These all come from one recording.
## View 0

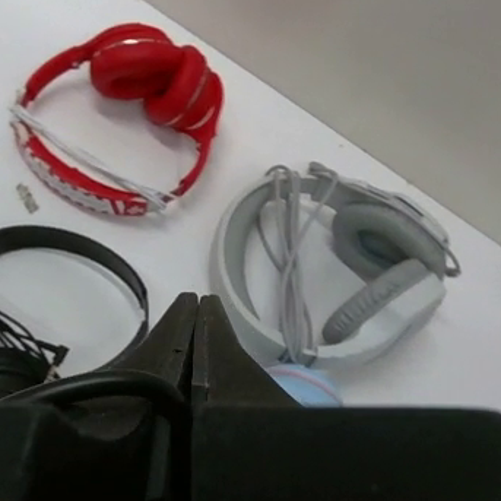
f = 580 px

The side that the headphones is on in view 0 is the left.
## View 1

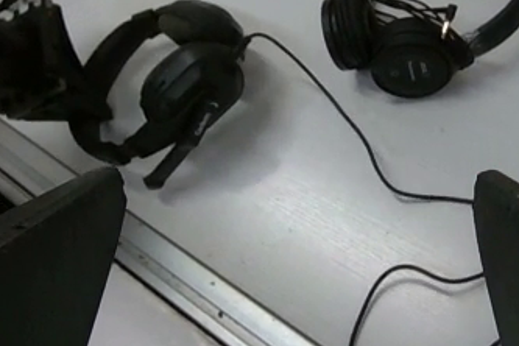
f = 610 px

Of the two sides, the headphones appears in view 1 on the right.
